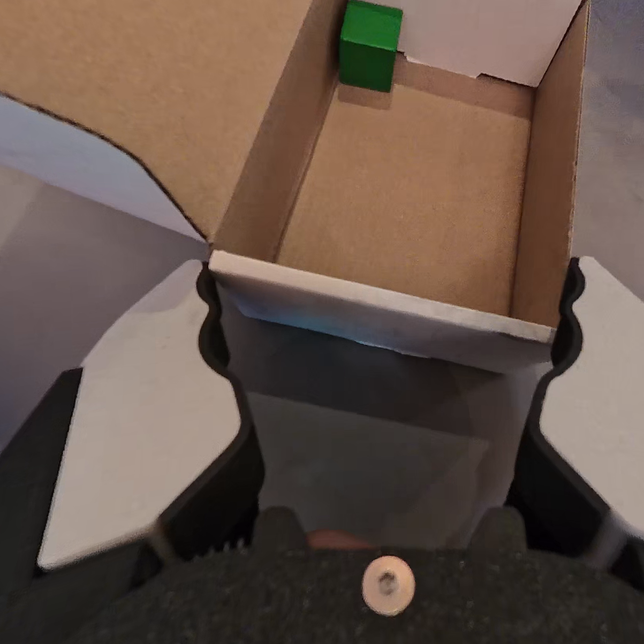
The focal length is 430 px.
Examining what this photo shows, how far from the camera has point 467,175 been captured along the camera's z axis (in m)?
0.18

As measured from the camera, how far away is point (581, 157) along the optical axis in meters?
0.19

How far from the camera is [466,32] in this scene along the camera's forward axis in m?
0.18

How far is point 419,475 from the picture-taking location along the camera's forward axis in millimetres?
154

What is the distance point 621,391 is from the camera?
71 mm

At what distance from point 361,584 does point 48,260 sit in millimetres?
176

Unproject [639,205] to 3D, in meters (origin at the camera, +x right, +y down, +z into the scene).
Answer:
(0.154, -0.056, 0.180)

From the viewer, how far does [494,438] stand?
156mm

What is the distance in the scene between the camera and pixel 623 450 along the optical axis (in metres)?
0.06

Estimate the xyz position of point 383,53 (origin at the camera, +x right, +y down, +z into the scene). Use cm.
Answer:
(2.8, -11.8, 17.7)

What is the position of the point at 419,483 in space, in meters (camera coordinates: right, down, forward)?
(0.036, 0.056, 0.153)

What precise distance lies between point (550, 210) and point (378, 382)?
0.296 ft

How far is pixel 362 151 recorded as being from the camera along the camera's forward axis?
0.620ft

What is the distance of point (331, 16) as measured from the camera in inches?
6.76
